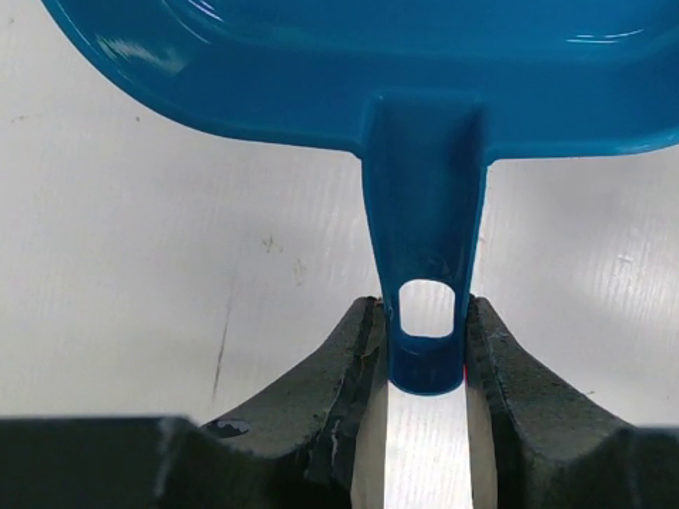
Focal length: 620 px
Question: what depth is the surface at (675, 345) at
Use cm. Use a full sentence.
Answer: In this image, the depth of the surface at (675, 345) is roughly 30.1 centimetres.

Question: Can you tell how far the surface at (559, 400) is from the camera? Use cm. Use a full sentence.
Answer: In this image, the depth of the surface at (559, 400) is roughly 8.0 centimetres.

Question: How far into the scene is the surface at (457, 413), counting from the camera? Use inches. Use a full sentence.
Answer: From where the picture was taken, the surface at (457, 413) is about 12.1 inches away.

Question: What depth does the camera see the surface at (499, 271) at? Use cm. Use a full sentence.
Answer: The range from the camera to the surface at (499, 271) is 30.4 centimetres.

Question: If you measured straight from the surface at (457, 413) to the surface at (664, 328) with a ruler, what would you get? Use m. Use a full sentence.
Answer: The distance from the surface at (457, 413) to the surface at (664, 328) is 0.118 metres.

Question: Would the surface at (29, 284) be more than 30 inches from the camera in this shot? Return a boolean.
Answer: false

